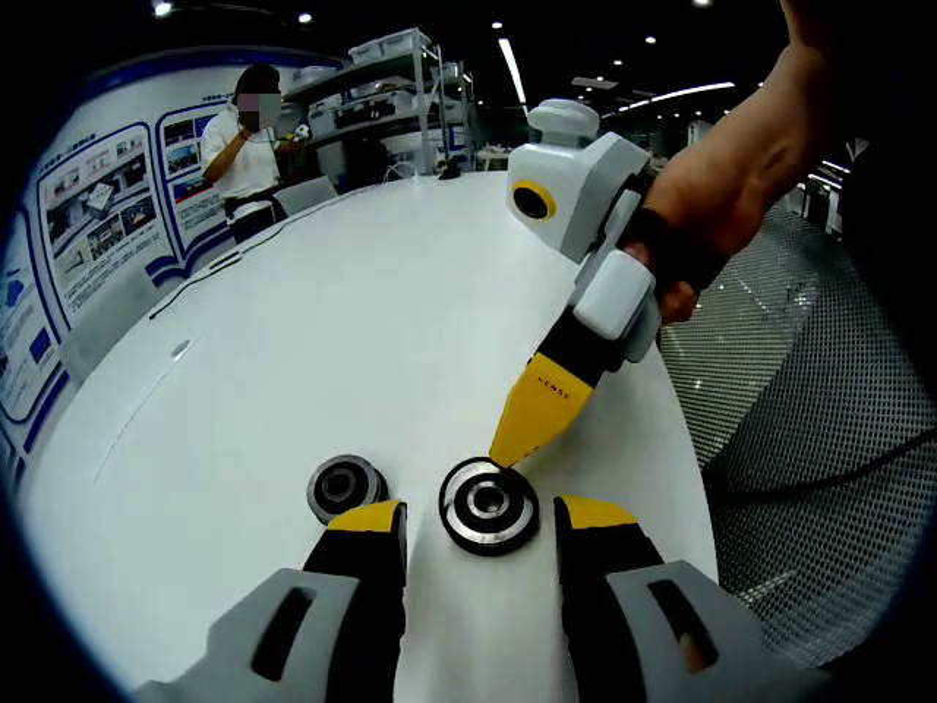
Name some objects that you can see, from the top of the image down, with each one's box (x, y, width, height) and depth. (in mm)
plastic storage bin: [392, 91, 25, 23], 1732 mm
gray chair: [274, 176, 64, 41], 1179 mm
black round bearing: [307, 455, 82, 69], 139 mm
black round bearing: [438, 457, 101, 100], 127 mm

